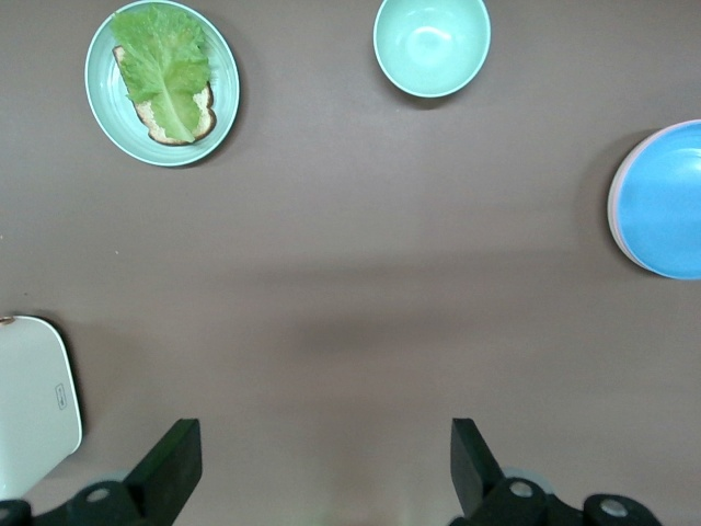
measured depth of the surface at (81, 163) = 58.7 centimeters
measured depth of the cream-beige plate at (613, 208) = 55.3 centimeters
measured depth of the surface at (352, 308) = 61.6 centimeters
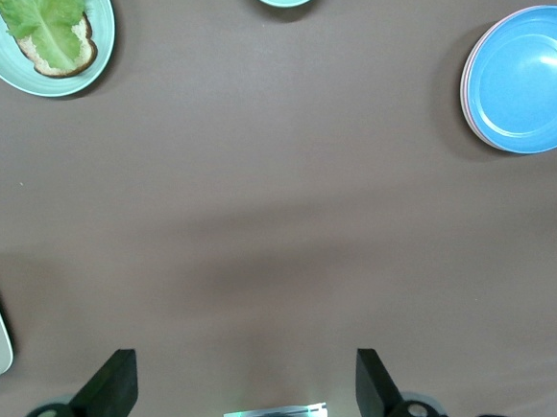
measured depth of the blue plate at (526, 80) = 56.2 centimeters
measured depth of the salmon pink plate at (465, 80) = 54.6 centimeters
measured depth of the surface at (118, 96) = 55.1 centimeters
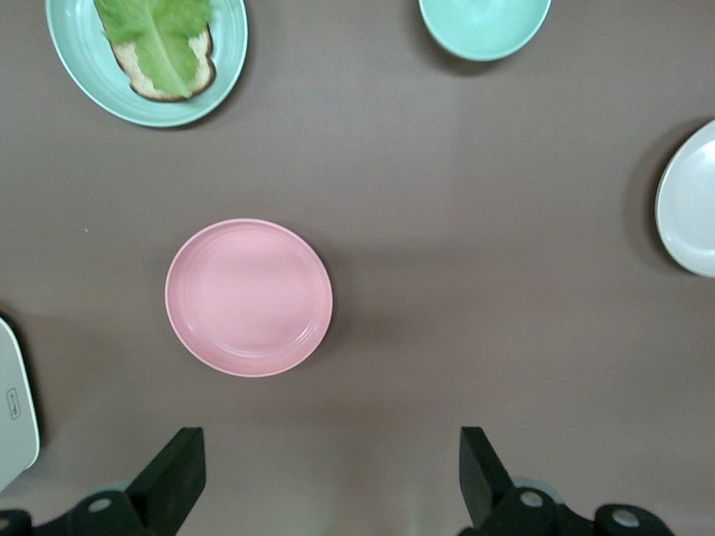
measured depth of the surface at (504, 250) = 54.0 centimeters
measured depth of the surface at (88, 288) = 53.2 centimeters
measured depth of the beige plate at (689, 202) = 52.7 centimeters
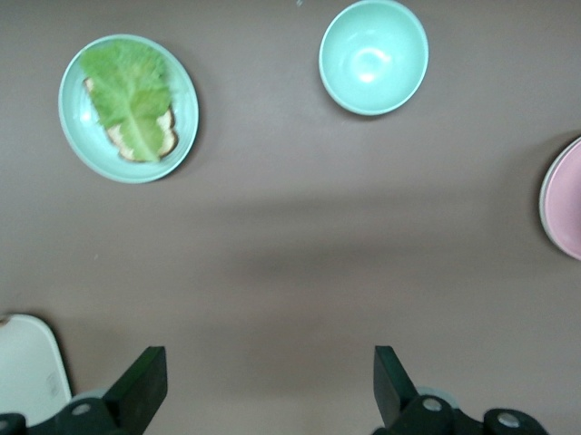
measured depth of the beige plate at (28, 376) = 53.9 centimeters
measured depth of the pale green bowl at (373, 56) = 46.9 centimeters
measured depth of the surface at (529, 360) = 57.3 centimeters
